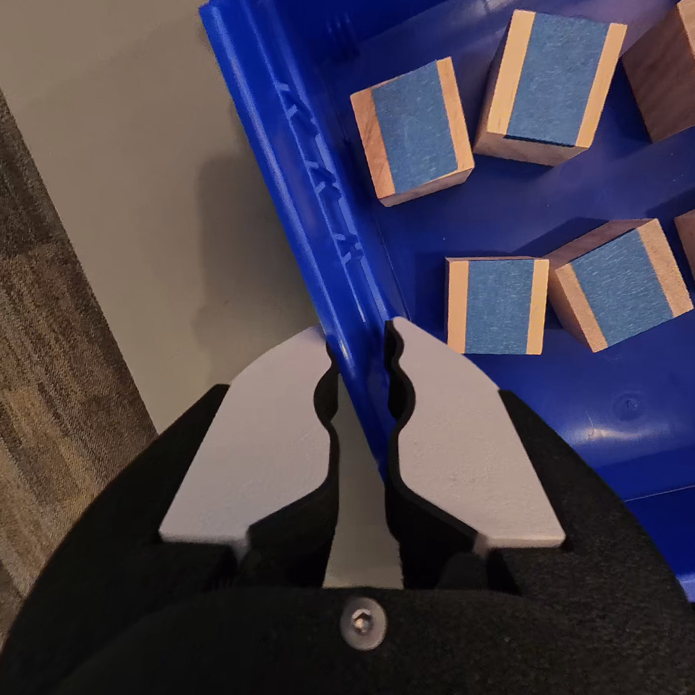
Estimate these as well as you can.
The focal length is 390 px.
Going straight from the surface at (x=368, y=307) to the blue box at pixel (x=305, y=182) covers 4.8 centimeters.
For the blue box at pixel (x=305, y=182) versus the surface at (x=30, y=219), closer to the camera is the blue box at pixel (x=305, y=182).
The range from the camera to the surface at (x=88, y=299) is 107.4 centimeters.
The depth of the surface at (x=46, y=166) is 22.0 centimeters.
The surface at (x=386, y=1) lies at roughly 15.5 centimeters from the camera.
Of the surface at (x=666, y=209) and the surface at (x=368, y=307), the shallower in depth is the surface at (x=368, y=307).
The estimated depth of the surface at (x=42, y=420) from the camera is 120.3 centimeters.
